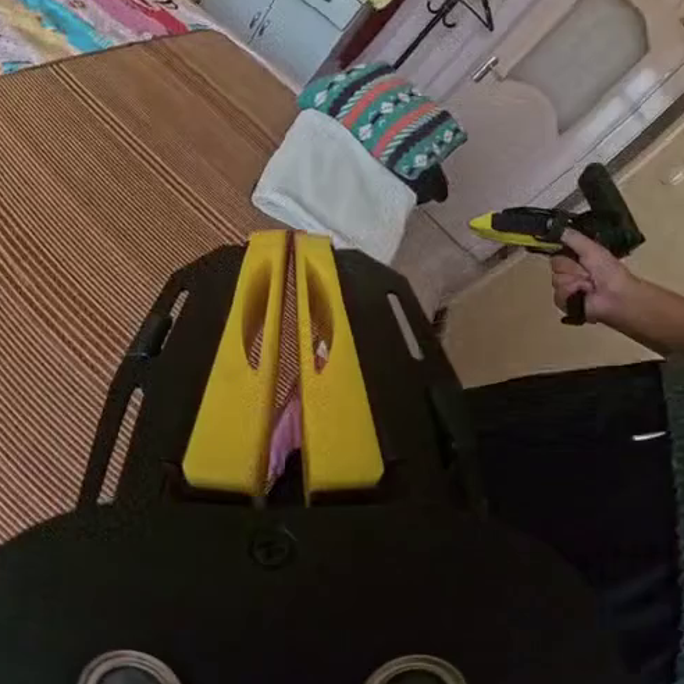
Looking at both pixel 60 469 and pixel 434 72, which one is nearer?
pixel 60 469

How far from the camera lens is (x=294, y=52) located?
1644 millimetres

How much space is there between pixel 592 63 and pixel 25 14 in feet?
8.65

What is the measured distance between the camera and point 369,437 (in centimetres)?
7.6

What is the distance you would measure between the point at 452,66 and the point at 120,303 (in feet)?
7.32

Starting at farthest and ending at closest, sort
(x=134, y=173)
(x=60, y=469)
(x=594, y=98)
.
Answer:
(x=594, y=98) → (x=134, y=173) → (x=60, y=469)

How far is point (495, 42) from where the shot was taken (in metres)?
1.68

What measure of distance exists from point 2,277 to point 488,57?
2.42m

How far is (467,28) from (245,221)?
1.96 meters

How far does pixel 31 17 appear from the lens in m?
0.49

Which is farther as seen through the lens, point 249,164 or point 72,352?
point 249,164

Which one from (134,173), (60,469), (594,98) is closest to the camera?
(60,469)

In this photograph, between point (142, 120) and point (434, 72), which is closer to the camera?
point (142, 120)

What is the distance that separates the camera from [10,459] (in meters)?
0.37

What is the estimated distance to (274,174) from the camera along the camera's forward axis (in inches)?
28.60

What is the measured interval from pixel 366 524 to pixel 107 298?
57.4cm

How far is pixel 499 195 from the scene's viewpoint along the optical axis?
2351mm

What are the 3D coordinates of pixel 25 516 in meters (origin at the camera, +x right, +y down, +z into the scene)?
(-0.362, 0.237, 0.361)

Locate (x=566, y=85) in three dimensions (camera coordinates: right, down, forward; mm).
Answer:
(1382, -1383, 1757)

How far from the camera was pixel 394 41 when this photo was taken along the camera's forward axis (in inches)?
70.21

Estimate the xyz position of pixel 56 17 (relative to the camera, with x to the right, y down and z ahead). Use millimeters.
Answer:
(-672, -725, 533)

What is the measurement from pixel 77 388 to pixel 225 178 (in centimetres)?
50.8

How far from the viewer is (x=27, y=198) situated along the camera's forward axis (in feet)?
1.47
